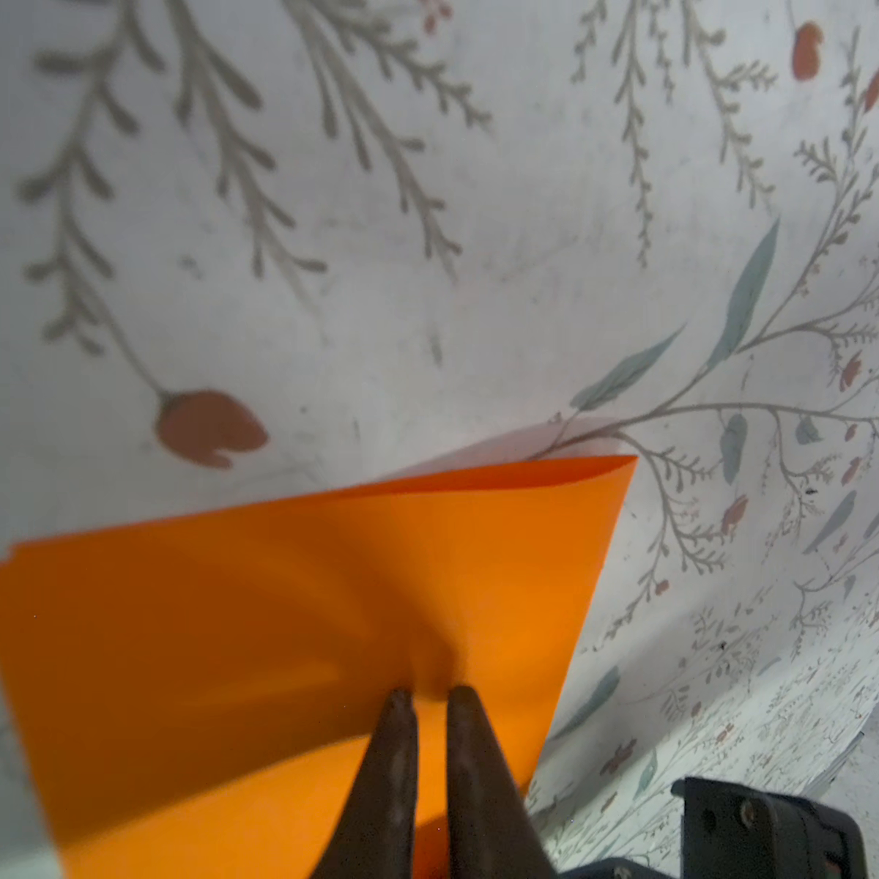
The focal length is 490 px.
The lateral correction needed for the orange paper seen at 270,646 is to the left.
